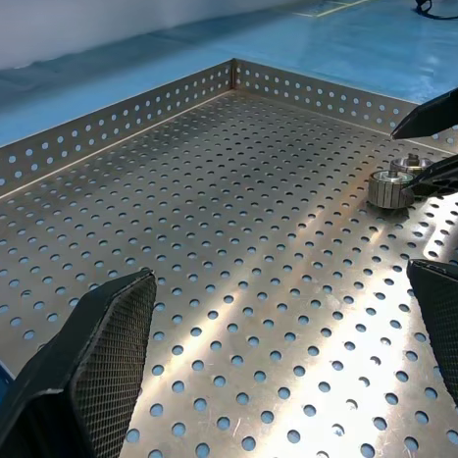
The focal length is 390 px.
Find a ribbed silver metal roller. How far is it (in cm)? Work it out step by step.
Pixel: (385, 193)
Edges: (390, 170), (390, 208)
Size in pixels = 208 - 170 = 38 px
Actual size ≈ 3.2 cm
Distance = focal length × actual size / size in pixels = 390 × 3.2 / 38 = 32.8 cm
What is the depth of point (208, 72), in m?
0.468
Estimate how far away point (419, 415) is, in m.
0.195
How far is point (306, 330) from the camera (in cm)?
23.1
